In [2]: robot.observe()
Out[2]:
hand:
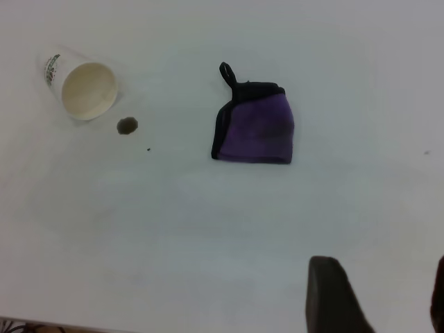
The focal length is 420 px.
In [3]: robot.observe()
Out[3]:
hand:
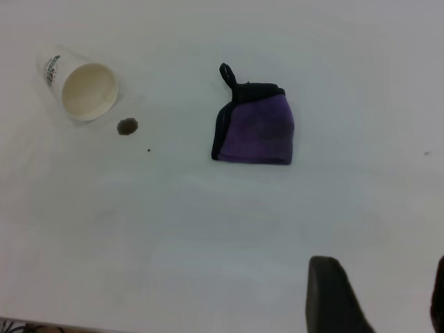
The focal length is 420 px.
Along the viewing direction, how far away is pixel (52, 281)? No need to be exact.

About 20 in

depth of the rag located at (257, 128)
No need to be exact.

About 22 in

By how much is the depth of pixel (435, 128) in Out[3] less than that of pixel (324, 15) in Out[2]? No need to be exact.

5 in

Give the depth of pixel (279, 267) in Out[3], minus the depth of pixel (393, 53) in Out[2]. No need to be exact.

-6 in

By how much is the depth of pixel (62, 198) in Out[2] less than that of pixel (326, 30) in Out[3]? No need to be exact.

5 in

